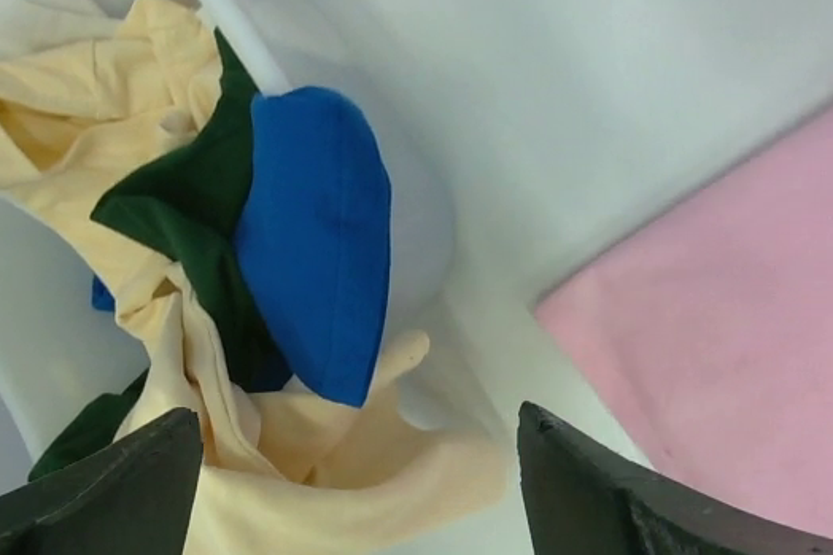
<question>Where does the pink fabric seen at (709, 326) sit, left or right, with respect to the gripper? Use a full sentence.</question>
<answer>To grasp the pink fabric seen at (709, 326), the jaws have to slide right.</answer>
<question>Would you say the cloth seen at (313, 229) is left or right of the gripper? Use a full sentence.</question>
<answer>Aligning the TCP with the cloth seen at (313, 229) requires a shift to the left.</answer>
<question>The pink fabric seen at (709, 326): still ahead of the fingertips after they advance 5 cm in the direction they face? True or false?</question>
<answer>True.</answer>
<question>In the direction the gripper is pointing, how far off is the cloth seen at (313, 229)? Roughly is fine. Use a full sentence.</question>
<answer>Ignoring sideways offset, the cloth seen at (313, 229) is ahead of the fingertips along the approach axis by 9 cm.</answer>
